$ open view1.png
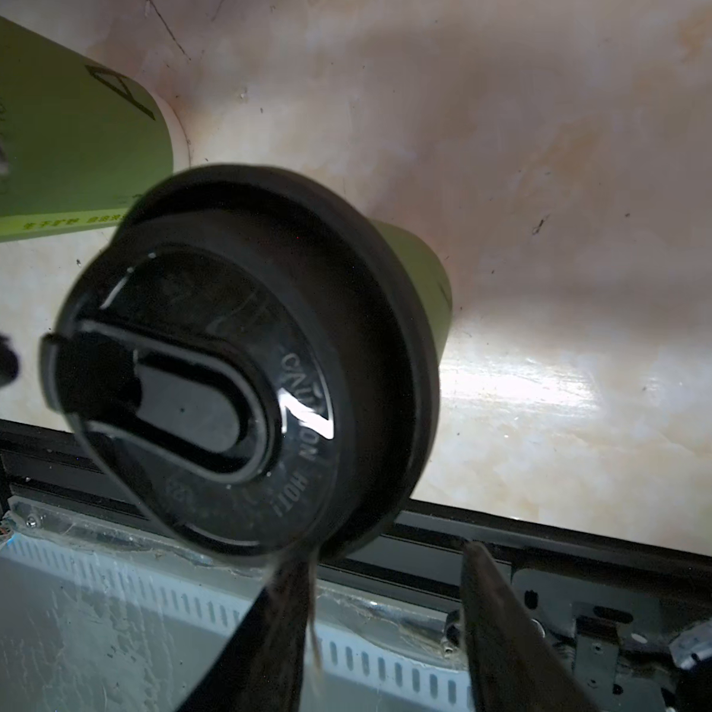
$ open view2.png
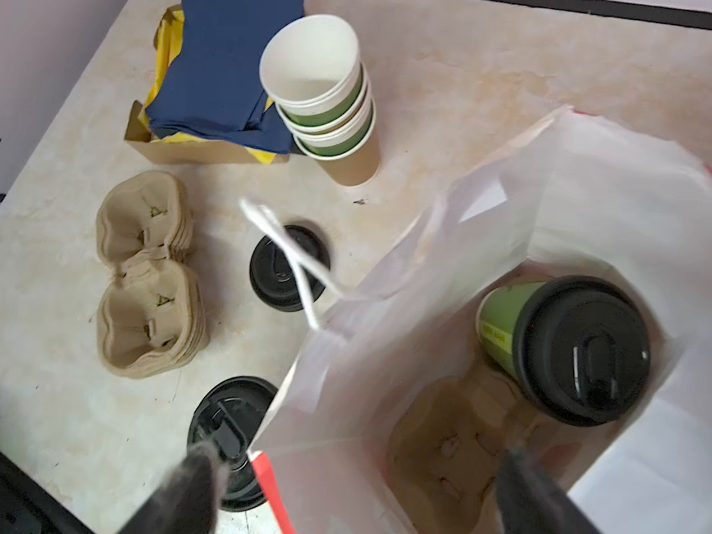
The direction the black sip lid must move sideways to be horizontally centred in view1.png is right.
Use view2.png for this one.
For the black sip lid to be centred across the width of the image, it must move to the left.
